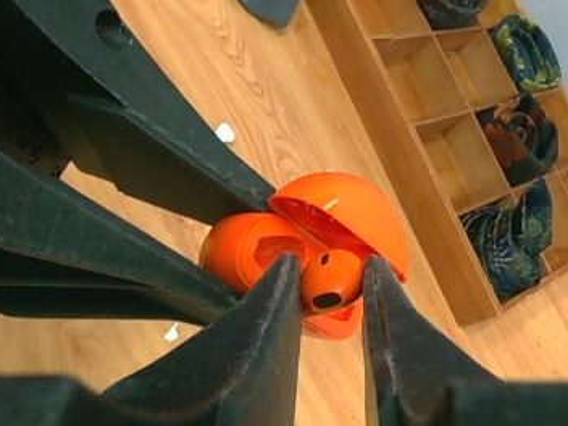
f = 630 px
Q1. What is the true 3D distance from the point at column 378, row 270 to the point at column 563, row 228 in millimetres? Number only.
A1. 544

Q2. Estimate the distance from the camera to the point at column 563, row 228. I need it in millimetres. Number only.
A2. 609

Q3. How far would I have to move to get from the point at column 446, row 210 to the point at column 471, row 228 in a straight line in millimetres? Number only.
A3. 34

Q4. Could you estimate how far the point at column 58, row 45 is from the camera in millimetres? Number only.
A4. 133

